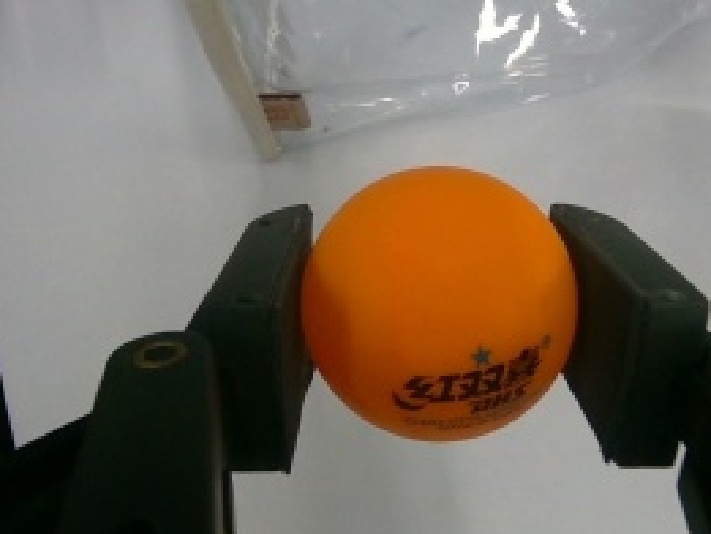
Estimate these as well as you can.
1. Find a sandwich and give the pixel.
No sandwich visible
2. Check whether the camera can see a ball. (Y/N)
Y
